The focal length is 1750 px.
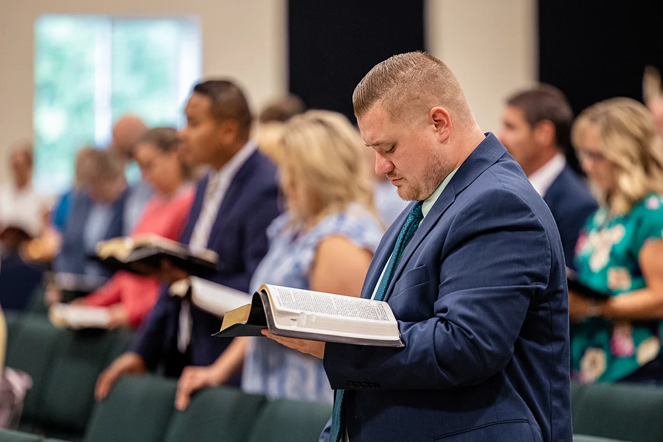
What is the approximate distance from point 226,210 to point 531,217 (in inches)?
133

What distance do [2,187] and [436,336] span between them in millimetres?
16200

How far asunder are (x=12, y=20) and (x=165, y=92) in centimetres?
193

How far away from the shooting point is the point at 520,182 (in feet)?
10.2

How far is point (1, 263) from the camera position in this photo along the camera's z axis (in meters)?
12.4

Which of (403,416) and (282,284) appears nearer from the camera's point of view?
(403,416)

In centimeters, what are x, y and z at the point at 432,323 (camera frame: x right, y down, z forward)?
(17, 17, 290)

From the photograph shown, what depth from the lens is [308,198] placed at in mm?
5437

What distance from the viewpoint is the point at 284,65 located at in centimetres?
1809

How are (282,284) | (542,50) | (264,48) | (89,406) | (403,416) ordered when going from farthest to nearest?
(264,48)
(542,50)
(89,406)
(282,284)
(403,416)

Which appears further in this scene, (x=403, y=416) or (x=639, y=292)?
(x=639, y=292)

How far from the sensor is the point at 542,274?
9.62ft

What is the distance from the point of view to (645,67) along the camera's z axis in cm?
1409

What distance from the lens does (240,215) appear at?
6.16 m

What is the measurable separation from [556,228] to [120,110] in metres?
16.6

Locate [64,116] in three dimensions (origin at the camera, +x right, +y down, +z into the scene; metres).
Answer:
(-2.98, -1.17, 19.55)

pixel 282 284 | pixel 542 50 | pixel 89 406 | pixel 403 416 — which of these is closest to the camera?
pixel 403 416

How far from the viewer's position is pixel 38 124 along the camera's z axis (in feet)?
65.0

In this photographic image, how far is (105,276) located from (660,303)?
17.8 ft

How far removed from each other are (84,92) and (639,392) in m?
15.4

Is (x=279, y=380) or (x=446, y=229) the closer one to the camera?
(x=446, y=229)

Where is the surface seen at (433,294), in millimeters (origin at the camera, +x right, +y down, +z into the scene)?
(178, 129, 3061)

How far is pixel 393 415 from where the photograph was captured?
3.05m
